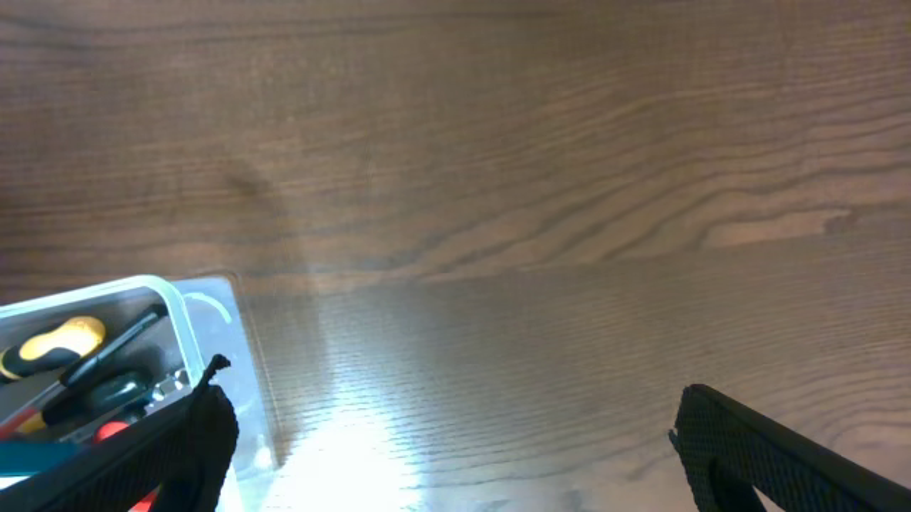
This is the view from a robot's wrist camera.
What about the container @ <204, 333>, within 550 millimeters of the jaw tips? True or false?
True.
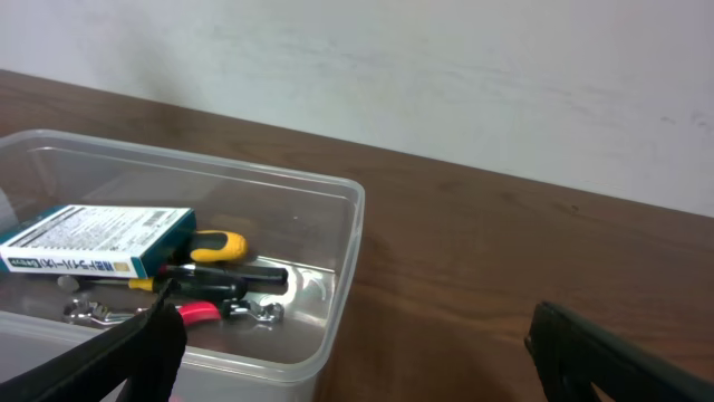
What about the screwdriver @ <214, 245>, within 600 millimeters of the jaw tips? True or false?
True.
